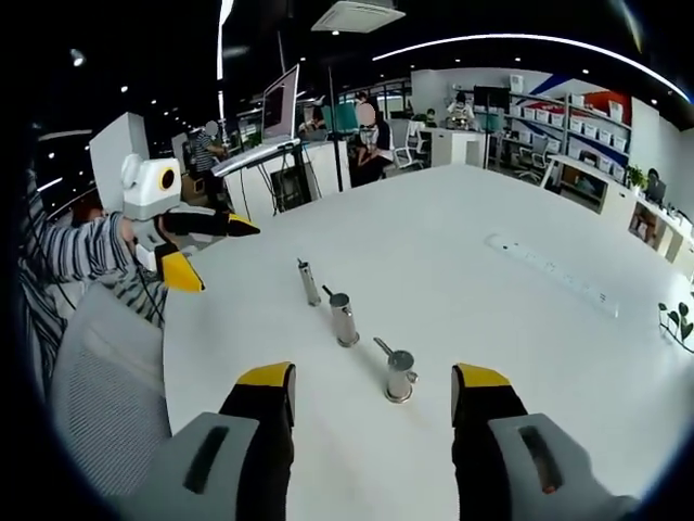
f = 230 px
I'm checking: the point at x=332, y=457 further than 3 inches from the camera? yes
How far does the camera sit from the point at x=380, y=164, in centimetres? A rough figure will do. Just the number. 231
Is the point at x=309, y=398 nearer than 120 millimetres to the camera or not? no
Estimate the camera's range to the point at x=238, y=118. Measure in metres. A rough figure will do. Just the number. 3.41
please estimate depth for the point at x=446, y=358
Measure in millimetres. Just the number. 221
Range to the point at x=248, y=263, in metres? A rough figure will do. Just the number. 0.41
